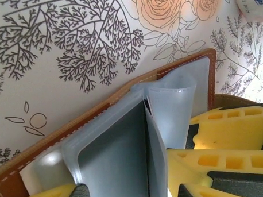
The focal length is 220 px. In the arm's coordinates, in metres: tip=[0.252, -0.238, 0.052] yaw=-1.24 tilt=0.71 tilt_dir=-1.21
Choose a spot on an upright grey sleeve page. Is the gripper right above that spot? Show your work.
Upright grey sleeve page: at (114, 164)
Where the gripper would land: (106, 172)
Error right in the picture ≈ 0.006 m
Error up in the picture ≈ 0.001 m
Picture right, in the arm's axes = (cos(yaw), sin(yaw)) = (cos(-1.24), sin(-1.24)) = (0.325, -0.946)
Picture up, in the arm's axes = (-sin(yaw), cos(yaw)) = (0.946, 0.325)
Move = error right × picture right + error up × picture up = 0.006 × (0.325, -0.946) + 0.001 × (0.946, 0.325) = (0.003, -0.005) m
New position = tip + move = (0.252, -0.238) + (0.003, -0.005) = (0.255, -0.243) m
Distance to move = √(0.003² + (-0.005)²) = 0.006 m
Lined up (within 0.02 m)? 0.006 < 0.02, so yes
